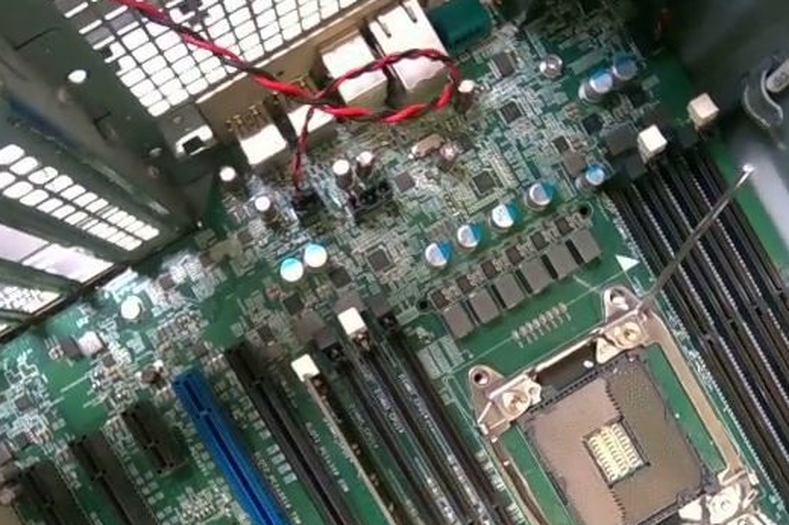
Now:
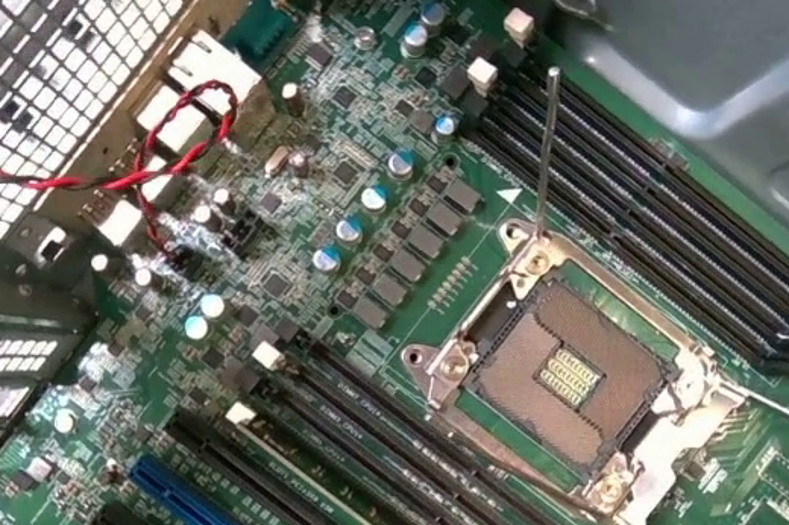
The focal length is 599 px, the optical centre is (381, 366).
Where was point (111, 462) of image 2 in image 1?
[159, 363]
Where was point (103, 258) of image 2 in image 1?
[231, 172]
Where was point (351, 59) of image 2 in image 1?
[530, 80]
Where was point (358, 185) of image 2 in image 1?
[492, 198]
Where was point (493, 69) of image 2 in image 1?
[664, 141]
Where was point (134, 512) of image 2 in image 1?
[162, 418]
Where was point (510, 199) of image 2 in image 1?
[625, 267]
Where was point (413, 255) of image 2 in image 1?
[517, 283]
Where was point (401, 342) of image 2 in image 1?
[473, 358]
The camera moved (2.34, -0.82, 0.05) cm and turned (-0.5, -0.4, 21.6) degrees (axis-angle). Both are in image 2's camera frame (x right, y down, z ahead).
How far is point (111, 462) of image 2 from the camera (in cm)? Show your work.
Same point in image 1: (159, 363)
Lens distortion: small
Corrected for the turn = (159, 363) rotated by (0.5, 0.4, -21.6) degrees = (177, 439)
Disparity in x = 177 − 111 = 66 px
Pixels from centre = 177 − 381 = -204 px
Depth = (focal length × move right − pixels from centre × move ahead) / disparity = (599 × 2.34 − (-204) × 0.05) / 66 = (1401.66 − (-10.2)) / 66 = 1411.86 / 66 = 21.4 cm
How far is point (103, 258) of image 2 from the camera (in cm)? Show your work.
Same point in image 1: (231, 172)
Lens distortion: small
Corrected for the turn = (231, 172) rotated by (0.5, 0.4, -21.6) degrees = (173, 235)
Disparity in x = 173 − 103 = 70 px
Pixels from centre = 173 − 381 = -208 px
Depth = (focal length × move right − pixels from centre × move ahead) / disparity = (599 × 2.34 − (-208) × 0.05) / 70 = (1401.66 − (-10.4)) / 70 = 1412.06 / 70 = 20.2 cm
